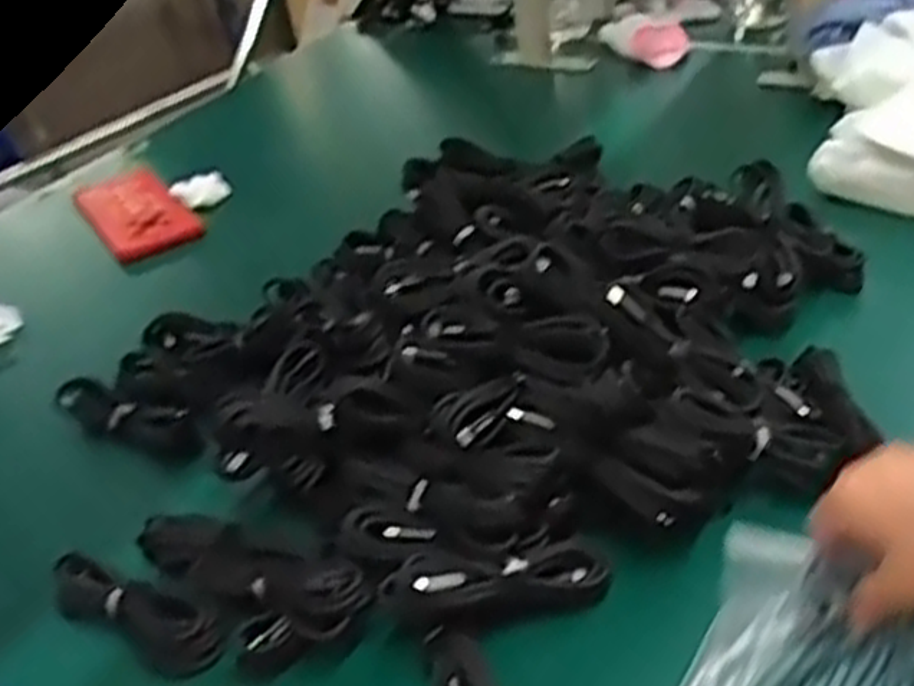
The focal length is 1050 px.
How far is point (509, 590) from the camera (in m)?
0.518
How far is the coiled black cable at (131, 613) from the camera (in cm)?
56.0
